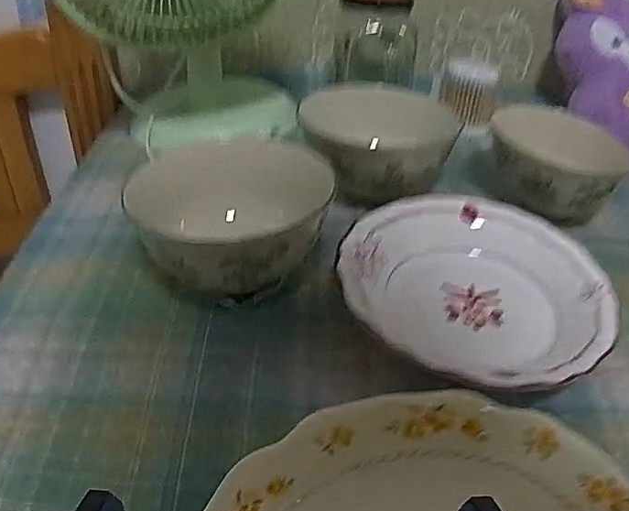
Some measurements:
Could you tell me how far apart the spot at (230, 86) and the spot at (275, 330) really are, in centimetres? Roughly 36.2 centimetres in a straight line.
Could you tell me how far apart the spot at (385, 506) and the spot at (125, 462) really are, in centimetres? Roughly 12.9 centimetres in a straight line.
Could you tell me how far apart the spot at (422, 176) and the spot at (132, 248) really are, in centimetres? Roughly 22.0 centimetres in a straight line.
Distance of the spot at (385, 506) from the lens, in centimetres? Depth: 22.7 centimetres.
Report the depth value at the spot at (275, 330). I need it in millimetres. Its depth is about 332 millimetres.
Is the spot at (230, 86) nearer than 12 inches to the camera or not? No
